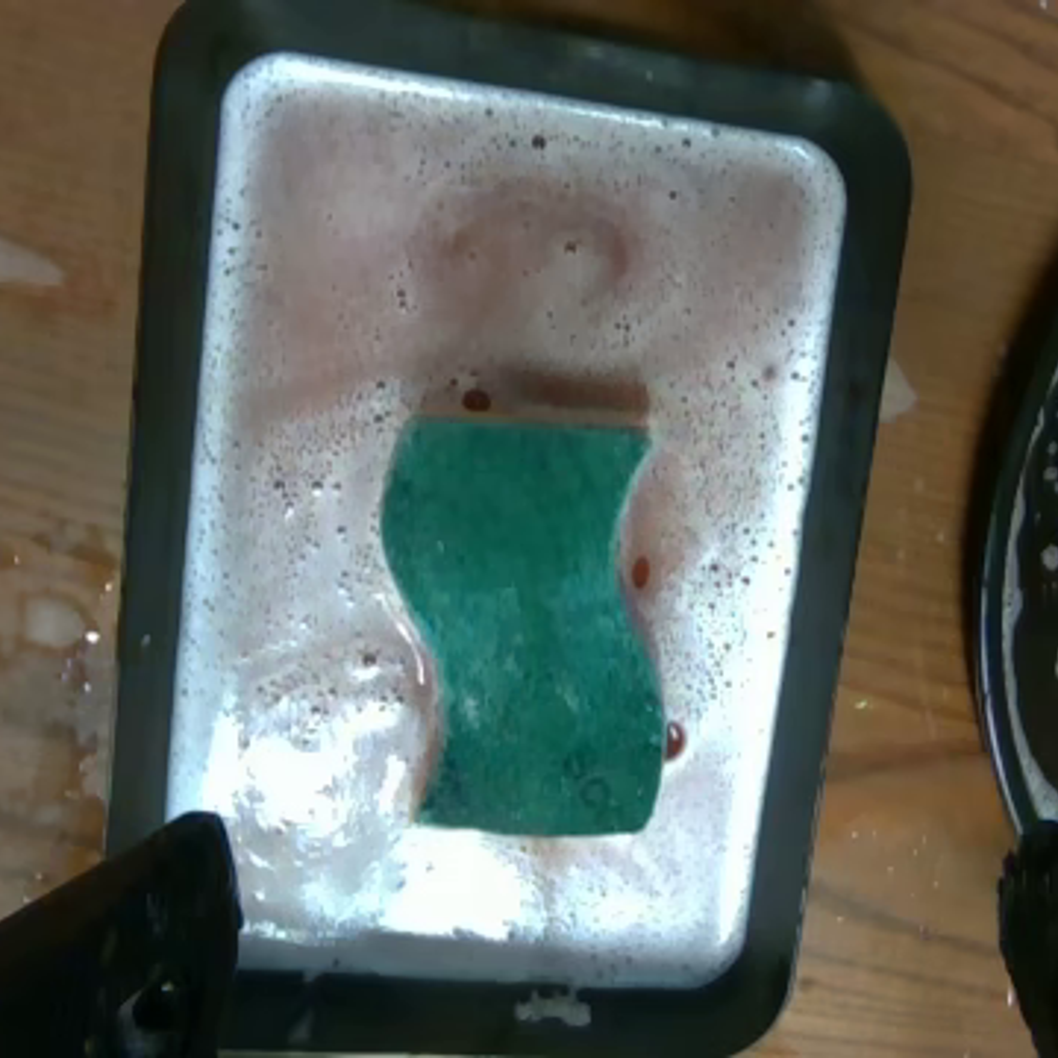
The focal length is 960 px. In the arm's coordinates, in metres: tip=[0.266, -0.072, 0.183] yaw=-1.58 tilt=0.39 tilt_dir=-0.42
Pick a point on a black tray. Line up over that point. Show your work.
Black tray: at (336, 1012)
Going straight down, the gripper lands at: (522, 595)
Error right in the image ≈ -0.053 m
Error up in the image ≈ -0.121 m
Image right, in the arm's axes = (cos(yaw), sin(yaw)) = (cos(-1.58), sin(-1.58)) = (-0.009, -1.000)
Image up, in the arm's axes = (-sin(yaw), cos(yaw)) = (1.000, -0.009)
Move = error right × image right + error up × image up = -0.053 × (-0.009, -1.000) + (-0.121) × (1.000, -0.009) = (-0.121, 0.054) m
New position = tip + move = (0.266, -0.072) + (-0.121, 0.054) = (0.145, -0.018) m
Distance to move = √((-0.121)² + 0.054²) = 0.133 m
Lined up before moving (within 0.02 m)? 0.133 ≥ 0.02, so no
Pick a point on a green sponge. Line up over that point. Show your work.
Green sponge: at (506, 489)
Going straight down, the gripper lands at: (522, 595)
Error right in the image ≈ -0.004 m
Error up in the image ≈ 0.028 m
Image right, in the arm's axes = (cos(yaw), sin(yaw)) = (cos(-1.58), sin(-1.58)) = (-0.009, -1.000)
Image up, in the arm's axes = (-sin(yaw), cos(yaw)) = (1.000, -0.009)
Move = error right × image right + error up × image up = -0.004 × (-0.009, -1.000) + 0.028 × (1.000, -0.009) = (0.028, 0.004) m
New position = tip + move = (0.266, -0.072) + (0.028, 0.004) = (0.294, -0.068) m
Distance to move = √(0.028² + 0.004²) = 0.028 m
Lined up before moving (within 0.02 m)? 0.028 ≥ 0.02, so no
